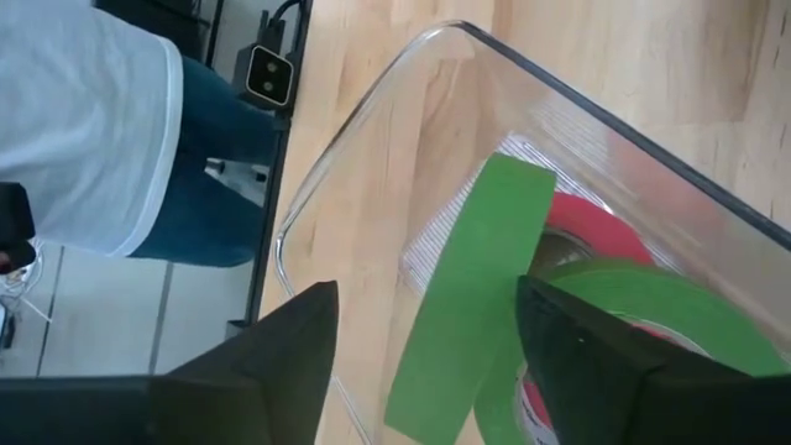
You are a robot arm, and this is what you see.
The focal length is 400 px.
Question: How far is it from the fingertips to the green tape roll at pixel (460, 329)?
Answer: 21 millimeters.

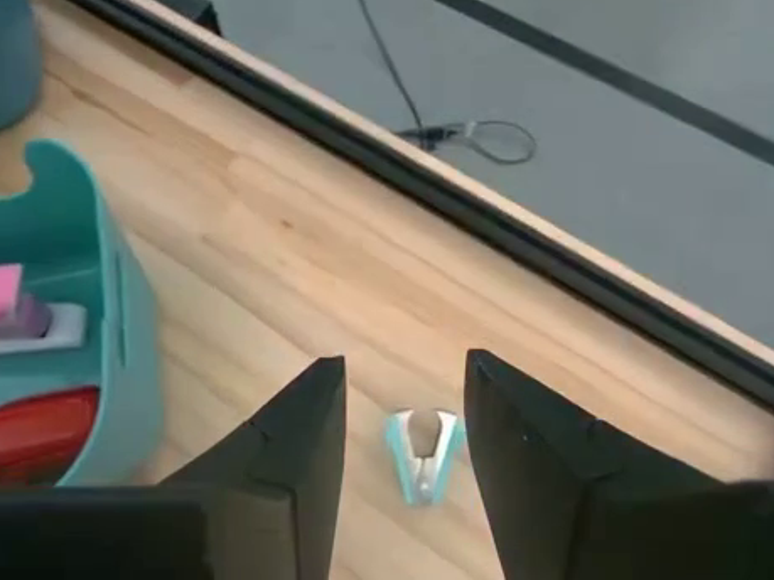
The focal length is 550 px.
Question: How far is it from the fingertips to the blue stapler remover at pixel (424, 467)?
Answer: 230 millimeters.

